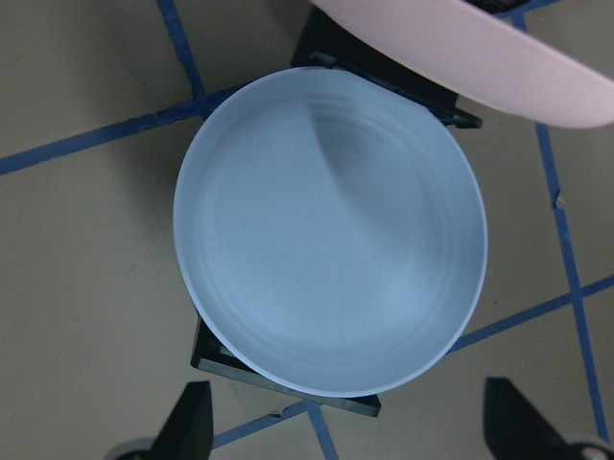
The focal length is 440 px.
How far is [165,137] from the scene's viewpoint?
27.7cm

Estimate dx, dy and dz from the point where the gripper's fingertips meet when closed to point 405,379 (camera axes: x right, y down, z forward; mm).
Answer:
(44, 31, 101)

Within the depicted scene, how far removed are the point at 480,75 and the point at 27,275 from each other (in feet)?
0.911

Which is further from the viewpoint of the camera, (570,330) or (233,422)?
(570,330)

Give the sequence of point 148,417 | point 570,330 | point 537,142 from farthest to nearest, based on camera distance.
1. point 570,330
2. point 537,142
3. point 148,417

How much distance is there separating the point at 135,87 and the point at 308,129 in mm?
108

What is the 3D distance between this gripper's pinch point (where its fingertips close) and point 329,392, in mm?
104

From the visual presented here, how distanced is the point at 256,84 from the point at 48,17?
0.130m

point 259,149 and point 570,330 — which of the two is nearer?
point 259,149

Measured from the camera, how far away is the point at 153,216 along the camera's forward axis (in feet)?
0.920

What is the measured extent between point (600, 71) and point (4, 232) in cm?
42.6

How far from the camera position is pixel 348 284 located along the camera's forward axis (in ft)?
0.978

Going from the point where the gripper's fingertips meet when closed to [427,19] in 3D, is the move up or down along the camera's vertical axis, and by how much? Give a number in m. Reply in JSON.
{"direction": "up", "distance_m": 0.136}

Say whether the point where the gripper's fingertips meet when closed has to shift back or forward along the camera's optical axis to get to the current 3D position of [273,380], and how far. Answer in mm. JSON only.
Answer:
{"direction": "forward", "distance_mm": 101}

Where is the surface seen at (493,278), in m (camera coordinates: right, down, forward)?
(0.139, 0.037, 0.337)

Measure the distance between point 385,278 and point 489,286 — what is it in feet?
0.305

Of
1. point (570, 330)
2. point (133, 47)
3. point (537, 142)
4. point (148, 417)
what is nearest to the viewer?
point (133, 47)

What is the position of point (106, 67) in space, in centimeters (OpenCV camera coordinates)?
(-12.3, -9.8, 26.7)

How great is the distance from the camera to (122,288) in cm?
28.3

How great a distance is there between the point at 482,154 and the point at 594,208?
11.1cm

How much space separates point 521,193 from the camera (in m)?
0.331

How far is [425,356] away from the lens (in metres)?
0.272

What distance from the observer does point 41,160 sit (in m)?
0.268

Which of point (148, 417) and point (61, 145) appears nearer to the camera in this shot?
point (61, 145)

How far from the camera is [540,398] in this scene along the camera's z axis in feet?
1.202

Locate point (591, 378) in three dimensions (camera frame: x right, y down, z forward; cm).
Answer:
(23.8, 12.7, 37.5)

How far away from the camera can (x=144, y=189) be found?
27.8 centimetres
